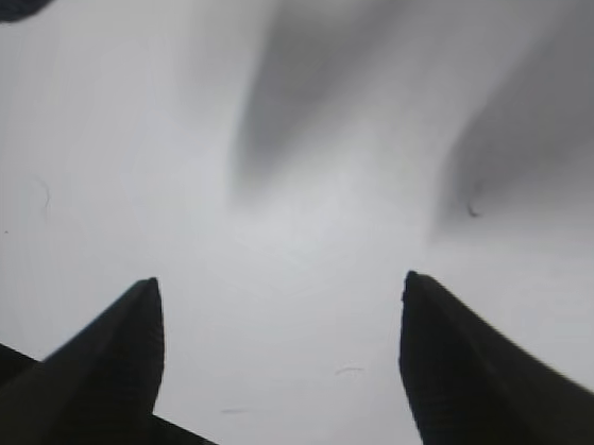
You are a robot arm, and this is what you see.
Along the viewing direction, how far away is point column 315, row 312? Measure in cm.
18.3
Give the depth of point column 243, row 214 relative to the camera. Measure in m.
0.170
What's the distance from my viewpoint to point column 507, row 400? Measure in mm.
74
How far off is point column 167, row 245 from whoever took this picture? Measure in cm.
18.4
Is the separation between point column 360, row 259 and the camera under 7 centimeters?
no
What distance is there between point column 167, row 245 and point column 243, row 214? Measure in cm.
3.4
